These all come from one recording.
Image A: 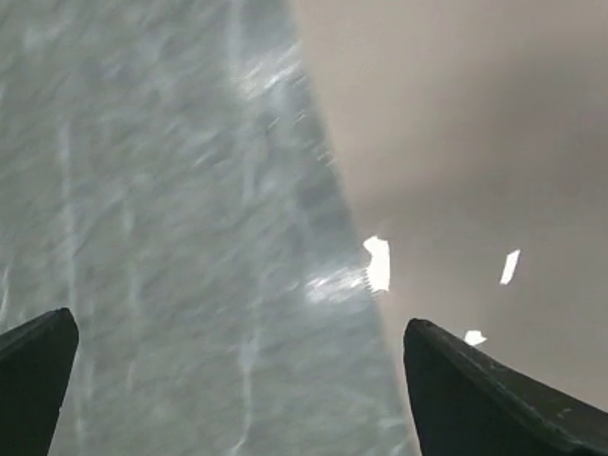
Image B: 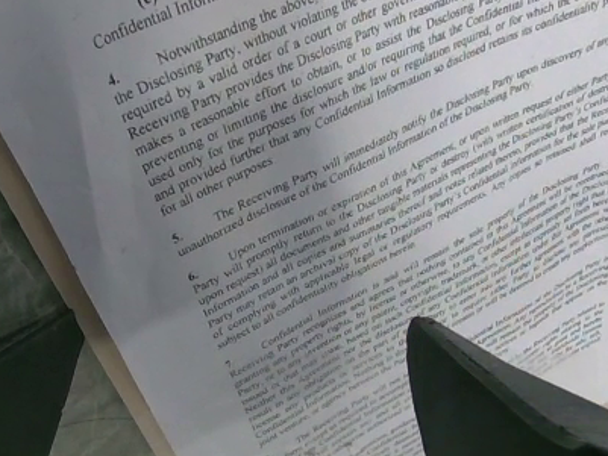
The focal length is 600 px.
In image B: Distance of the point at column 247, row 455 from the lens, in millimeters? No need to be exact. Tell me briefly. Around 199 mm.
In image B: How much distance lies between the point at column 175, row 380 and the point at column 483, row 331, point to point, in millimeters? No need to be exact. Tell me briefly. Approximately 126 mm.
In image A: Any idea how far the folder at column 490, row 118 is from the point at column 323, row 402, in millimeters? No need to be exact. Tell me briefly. Around 156 mm, point to point.
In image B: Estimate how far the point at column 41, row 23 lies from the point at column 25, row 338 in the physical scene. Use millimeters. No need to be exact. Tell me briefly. Around 65 mm, point to point.
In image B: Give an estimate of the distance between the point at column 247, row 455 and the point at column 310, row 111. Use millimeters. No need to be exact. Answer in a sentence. It's about 118 mm.
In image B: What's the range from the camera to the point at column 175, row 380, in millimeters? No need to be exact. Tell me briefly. 171 mm.
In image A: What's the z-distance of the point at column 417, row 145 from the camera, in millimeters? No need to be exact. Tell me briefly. Close to 257 mm.
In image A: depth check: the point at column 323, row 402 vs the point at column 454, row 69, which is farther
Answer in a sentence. The point at column 323, row 402 is the farther one.
